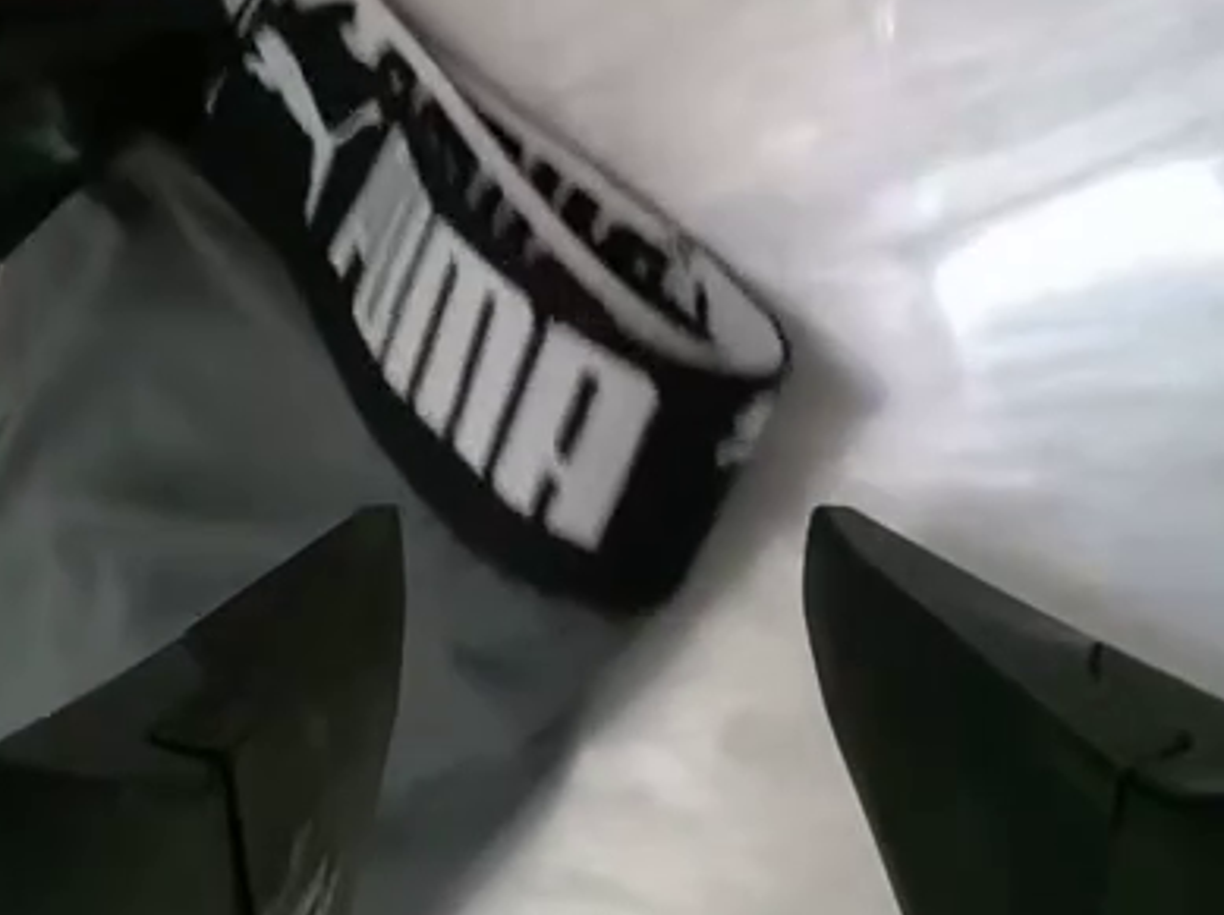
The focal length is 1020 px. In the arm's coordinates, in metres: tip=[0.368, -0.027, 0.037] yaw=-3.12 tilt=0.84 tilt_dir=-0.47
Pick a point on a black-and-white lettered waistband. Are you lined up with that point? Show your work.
Black-and-white lettered waistband: pixel (561, 360)
Spot straight below the gripper: (779, 521)
Offset right in the image ≈ -0.021 m
Offset up in the image ≈ 0.021 m
Image right, in the arm's axes = (cos(yaw), sin(yaw)) = (cos(-3.12), sin(-3.12)) = (-1.000, -0.022)
Image up, in the arm's axes = (-sin(yaw), cos(yaw)) = (0.022, -1.000)
Move = offset right × image right + offset up × image up = -0.021 × (-1.000, -0.022) + 0.021 × (0.022, -1.000) = (0.021, -0.021) m
Target = tip + move = (0.368, -0.027) + (0.021, -0.021) = (0.389, -0.048) m
Length of the move = √(0.021² + (-0.021)²) = 0.030 m
Lined up (within 0.02 m)? 0.030 ≥ 0.02, so no
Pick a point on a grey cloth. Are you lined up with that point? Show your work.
Grey cloth: pixel (158, 451)
Spot straight below the gripper: (779, 521)
Offset right in the image ≈ -0.129 m
Offset up in the image ≈ 0.004 m
Image right, in the arm's axes = (cos(yaw), sin(yaw)) = (cos(-3.12), sin(-3.12)) = (-1.000, -0.022)
Image up, in the arm's axes = (-sin(yaw), cos(yaw)) = (0.022, -1.000)
Move = offset right × image right + offset up × image up = -0.129 × (-1.000, -0.022) + 0.004 × (0.022, -1.000) = (0.129, -0.001) m
Target = tip + move = (0.368, -0.027) + (0.129, -0.001) = (0.497, -0.028) m
Length of the move = √(0.129² + (-0.001)²) = 0.129 m
Lined up (within 0.02 m)? 0.129 ≥ 0.02, so no
